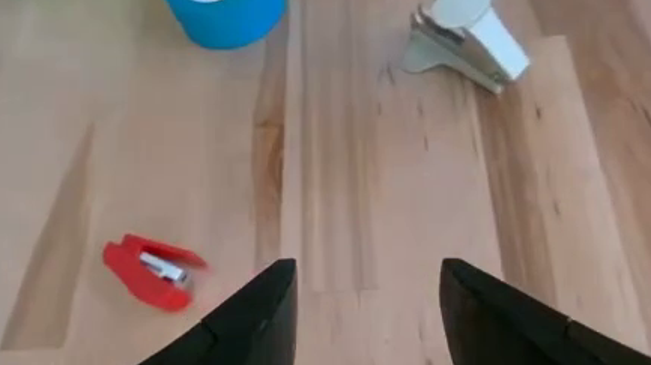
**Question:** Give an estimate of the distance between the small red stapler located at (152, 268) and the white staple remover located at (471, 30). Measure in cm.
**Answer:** 15.9 centimeters

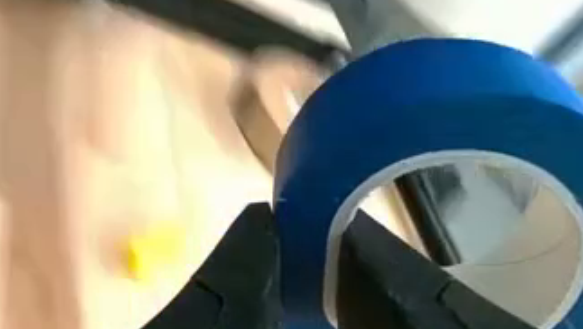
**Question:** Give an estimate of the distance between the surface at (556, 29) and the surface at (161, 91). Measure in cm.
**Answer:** 28.9 centimeters

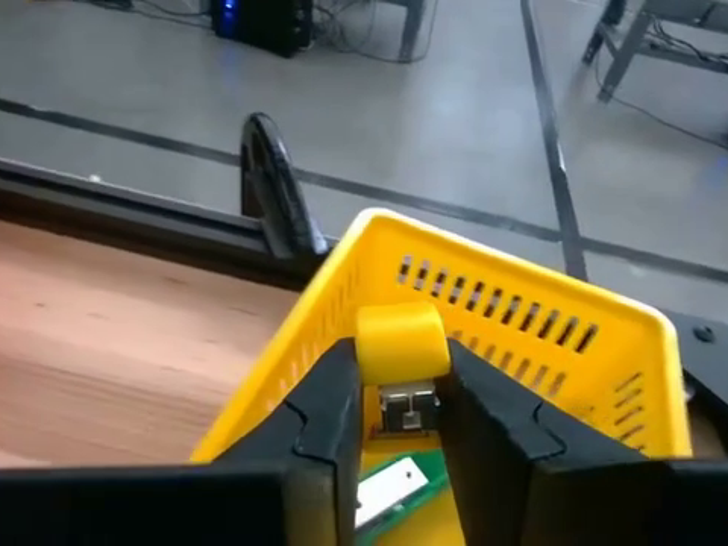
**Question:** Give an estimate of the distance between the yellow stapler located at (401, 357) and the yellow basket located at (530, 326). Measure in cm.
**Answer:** 10.5 centimeters

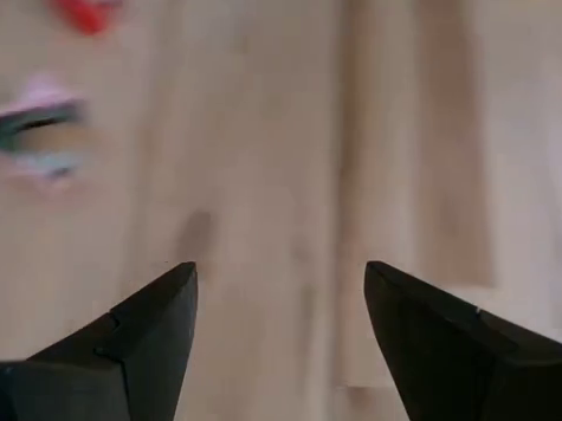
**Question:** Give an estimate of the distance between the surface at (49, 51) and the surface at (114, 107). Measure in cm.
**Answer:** 4.6 centimeters

